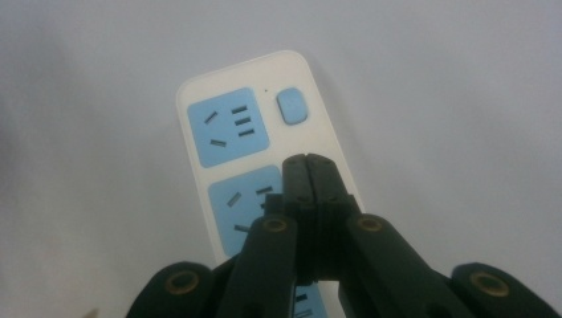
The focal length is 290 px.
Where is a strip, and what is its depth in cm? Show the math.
Position in the image: (199, 85)
Edge pixels: (193, 175), (331, 124)
Apparent span = √((331 - 193)² + (175 - 124)²) = 147 px
Physical span ≈ 7.1 cm
Depth = focal length × physical span / apparent span = 290 × 7.1 / 147 = 14.0 cm
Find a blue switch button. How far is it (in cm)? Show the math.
Position in the image: (293, 105)
Edge pixels: (287, 88), (298, 122)
Apparent span = √((298 - 287)² + (122 - 88)²) = 36 px
Physical span ≈ 1.9 cm
Depth = focal length × physical span / apparent span = 290 × 1.9 / 36 = 15.3 cm
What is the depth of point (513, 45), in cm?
18.1
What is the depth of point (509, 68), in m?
0.178
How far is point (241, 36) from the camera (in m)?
0.185
